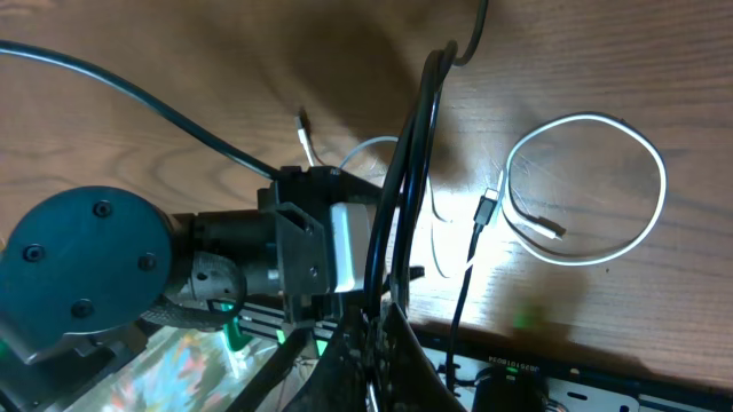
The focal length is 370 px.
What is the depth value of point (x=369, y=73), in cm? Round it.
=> 32 centimetres
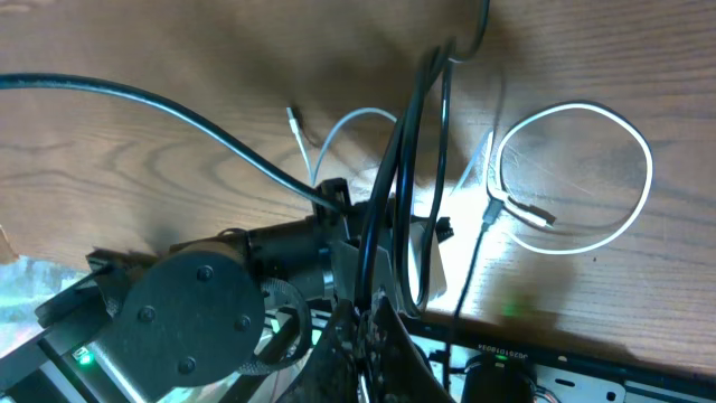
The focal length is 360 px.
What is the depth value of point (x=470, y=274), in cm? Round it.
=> 36 centimetres
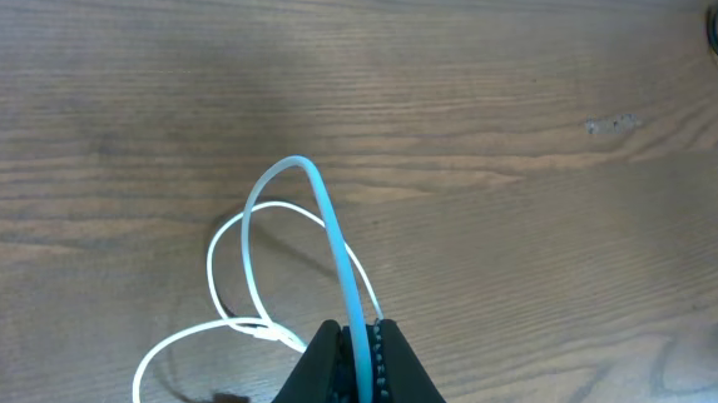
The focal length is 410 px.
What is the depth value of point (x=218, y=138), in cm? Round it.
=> 32 centimetres
